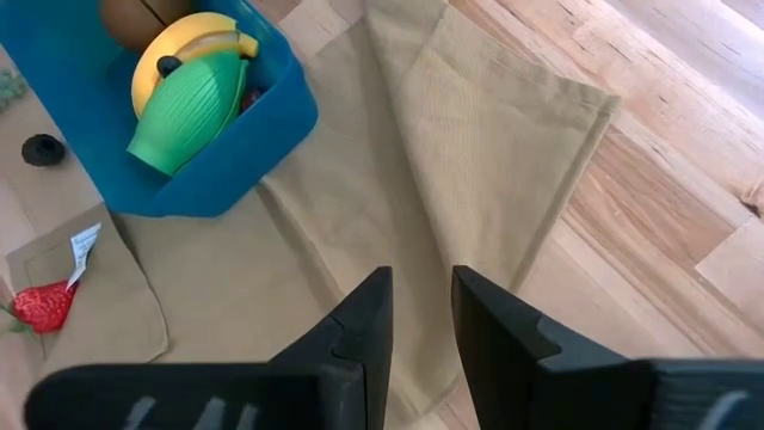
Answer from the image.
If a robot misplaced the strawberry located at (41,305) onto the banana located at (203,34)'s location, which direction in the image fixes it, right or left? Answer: Left
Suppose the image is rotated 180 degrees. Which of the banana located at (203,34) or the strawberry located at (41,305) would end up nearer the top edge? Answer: The strawberry
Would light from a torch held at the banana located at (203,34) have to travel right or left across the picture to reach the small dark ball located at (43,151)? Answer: Left
